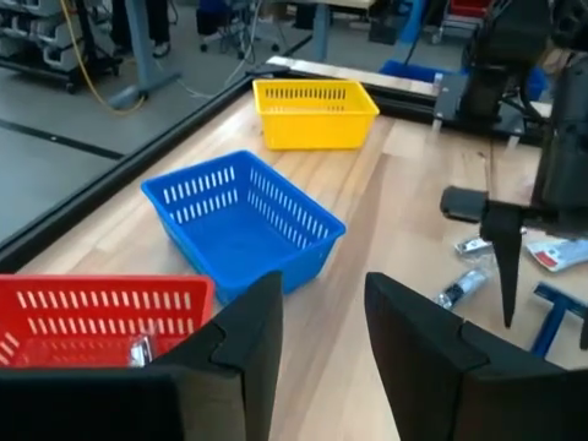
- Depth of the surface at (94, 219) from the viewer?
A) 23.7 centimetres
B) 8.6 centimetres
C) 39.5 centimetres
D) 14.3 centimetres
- C
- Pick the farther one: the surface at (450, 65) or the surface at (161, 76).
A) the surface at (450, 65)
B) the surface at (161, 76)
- A
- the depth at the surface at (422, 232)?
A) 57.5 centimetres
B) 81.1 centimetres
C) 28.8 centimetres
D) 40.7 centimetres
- D
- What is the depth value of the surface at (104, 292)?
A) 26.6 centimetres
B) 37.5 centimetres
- A
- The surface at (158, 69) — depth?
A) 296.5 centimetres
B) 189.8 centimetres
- A
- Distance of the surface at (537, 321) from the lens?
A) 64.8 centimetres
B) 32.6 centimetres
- B
